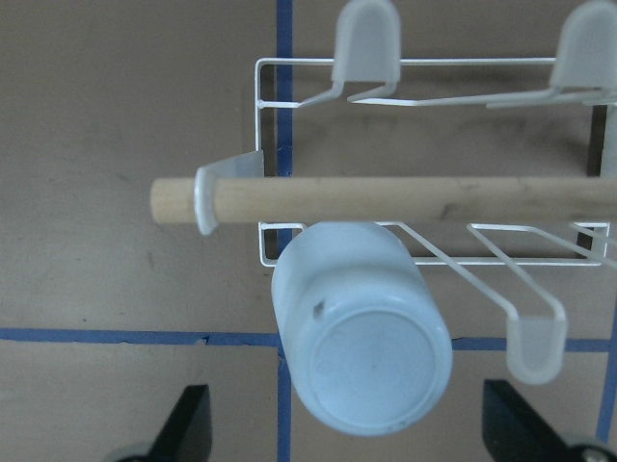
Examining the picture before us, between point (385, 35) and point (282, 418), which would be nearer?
point (385, 35)

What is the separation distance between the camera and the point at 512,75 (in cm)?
28.6

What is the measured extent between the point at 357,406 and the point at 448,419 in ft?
0.703

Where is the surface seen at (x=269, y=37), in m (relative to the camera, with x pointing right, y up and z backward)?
(-0.026, 0.123, -0.283)

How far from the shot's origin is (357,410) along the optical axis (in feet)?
0.508

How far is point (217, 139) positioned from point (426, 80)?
0.140 metres

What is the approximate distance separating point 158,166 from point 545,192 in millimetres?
243

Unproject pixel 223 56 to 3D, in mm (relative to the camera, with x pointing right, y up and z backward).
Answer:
(-56, 111, -285)

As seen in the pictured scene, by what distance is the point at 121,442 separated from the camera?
1.111ft

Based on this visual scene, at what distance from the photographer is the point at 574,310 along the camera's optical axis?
0.316m

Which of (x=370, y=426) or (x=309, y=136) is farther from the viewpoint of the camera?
(x=309, y=136)

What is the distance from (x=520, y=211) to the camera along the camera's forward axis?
4.97 inches

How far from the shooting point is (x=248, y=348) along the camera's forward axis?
324 millimetres

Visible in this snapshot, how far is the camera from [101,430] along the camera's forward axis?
1.105ft

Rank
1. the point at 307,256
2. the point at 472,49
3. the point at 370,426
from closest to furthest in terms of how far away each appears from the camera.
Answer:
the point at 370,426 → the point at 307,256 → the point at 472,49

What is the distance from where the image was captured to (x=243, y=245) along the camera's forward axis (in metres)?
0.309

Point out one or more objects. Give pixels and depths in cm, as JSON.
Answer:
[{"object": "white rack", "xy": [363, 38], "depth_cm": 13.4}]

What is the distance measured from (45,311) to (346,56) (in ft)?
0.960
